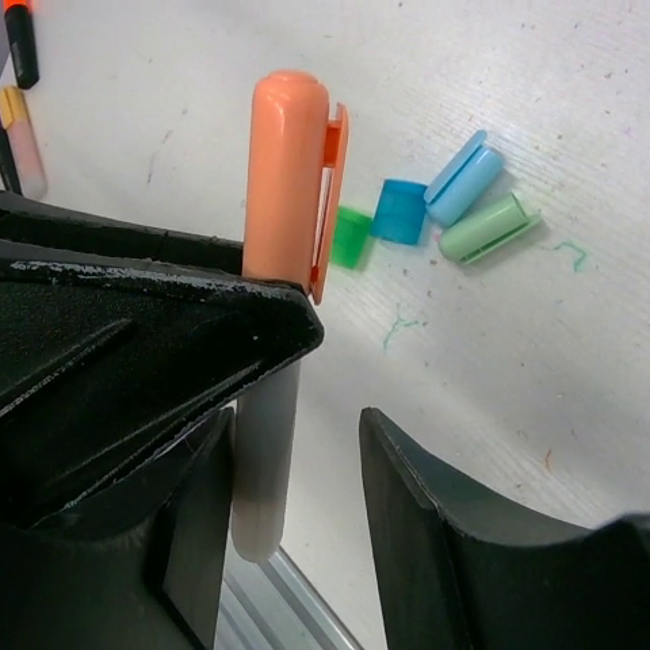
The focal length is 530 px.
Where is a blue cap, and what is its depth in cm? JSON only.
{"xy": [475, 165], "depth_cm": 24.2}
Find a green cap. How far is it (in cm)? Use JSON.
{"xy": [500, 222], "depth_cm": 23.6}
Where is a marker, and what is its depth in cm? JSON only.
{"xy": [295, 142], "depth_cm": 9.3}
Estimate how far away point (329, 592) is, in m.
0.299
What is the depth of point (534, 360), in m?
0.245
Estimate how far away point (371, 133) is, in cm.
29.5
